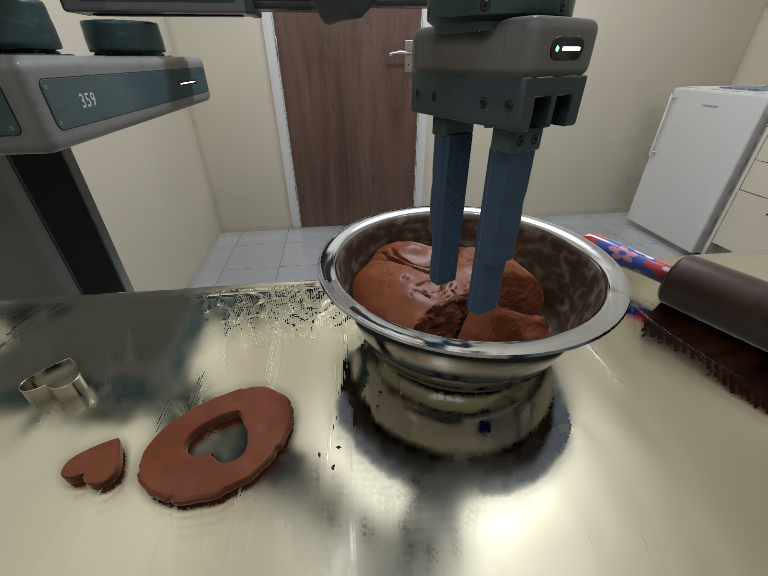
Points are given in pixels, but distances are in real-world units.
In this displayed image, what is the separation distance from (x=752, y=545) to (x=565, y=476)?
9.9 cm

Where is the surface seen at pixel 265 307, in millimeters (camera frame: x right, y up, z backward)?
(-135, -22, -410)

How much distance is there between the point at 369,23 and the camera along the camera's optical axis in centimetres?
193.9

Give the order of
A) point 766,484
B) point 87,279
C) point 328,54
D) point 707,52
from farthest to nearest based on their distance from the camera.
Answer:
1. point 707,52
2. point 328,54
3. point 87,279
4. point 766,484

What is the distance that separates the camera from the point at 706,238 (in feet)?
6.706

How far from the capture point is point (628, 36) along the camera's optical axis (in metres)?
2.118

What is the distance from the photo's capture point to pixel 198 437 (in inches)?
10.61

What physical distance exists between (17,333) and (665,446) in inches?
23.50

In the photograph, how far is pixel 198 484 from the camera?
23.3 cm

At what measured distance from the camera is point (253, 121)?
212.0 centimetres

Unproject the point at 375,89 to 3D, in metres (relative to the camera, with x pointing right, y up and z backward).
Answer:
(-0.050, 1.159, -2.109)

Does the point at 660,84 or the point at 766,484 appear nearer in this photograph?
the point at 766,484

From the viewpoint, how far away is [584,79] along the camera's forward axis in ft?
0.512

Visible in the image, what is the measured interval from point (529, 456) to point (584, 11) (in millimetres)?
2639

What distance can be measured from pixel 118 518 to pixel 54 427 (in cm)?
11.1

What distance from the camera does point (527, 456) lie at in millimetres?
256

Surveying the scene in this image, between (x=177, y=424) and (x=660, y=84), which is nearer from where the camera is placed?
(x=177, y=424)

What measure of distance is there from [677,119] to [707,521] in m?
2.660

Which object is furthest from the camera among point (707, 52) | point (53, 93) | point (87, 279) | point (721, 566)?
point (707, 52)

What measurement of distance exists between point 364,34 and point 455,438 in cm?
226.1

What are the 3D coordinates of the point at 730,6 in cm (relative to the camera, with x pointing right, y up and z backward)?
(201.4, 163.6, -209.9)

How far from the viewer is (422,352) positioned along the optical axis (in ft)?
0.848

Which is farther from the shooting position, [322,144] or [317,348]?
[322,144]
